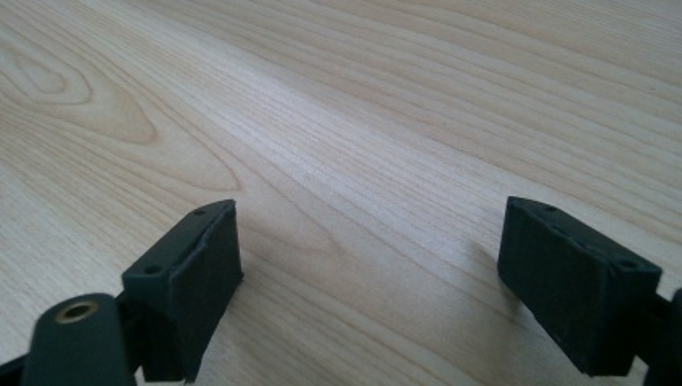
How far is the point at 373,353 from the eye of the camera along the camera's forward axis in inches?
3.61

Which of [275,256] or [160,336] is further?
[275,256]

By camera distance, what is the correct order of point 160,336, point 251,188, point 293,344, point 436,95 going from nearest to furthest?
point 160,336, point 293,344, point 251,188, point 436,95

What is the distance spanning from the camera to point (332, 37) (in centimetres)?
15.5

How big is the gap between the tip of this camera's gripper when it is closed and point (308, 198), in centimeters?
2.0

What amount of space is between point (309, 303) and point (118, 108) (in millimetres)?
107

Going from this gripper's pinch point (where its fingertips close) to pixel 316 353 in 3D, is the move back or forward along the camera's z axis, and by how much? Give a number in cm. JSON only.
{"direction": "back", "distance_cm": 2.1}

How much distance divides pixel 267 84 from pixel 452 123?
74 mm

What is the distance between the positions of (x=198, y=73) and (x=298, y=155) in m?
0.061

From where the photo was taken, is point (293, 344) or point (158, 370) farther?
point (293, 344)

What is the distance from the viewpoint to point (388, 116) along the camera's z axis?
132mm

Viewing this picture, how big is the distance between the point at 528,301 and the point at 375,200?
0.172ft

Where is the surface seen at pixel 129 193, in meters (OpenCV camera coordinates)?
(-0.070, 0.000, 0.116)

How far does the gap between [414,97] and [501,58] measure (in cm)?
4.5

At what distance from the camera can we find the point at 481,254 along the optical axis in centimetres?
10.5

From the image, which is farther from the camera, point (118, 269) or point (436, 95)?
point (436, 95)

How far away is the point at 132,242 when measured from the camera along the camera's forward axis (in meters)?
0.107

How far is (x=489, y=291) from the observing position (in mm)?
100

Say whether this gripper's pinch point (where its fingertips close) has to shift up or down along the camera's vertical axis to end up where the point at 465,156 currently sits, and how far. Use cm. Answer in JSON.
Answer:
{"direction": "up", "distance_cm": 1.9}

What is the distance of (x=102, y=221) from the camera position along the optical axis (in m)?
0.111

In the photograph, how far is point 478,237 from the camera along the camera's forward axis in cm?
10.8

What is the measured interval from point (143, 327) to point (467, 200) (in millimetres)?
95

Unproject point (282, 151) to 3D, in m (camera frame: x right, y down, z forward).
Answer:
(-0.021, -0.014, 0.124)

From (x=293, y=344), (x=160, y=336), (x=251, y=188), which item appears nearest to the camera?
(x=160, y=336)

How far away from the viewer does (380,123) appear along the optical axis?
13.0 cm

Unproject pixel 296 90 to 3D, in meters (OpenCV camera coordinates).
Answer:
(-0.017, -0.040, 0.139)

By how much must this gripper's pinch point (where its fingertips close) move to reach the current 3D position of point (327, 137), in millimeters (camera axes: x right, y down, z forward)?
(-14, -27, 15)
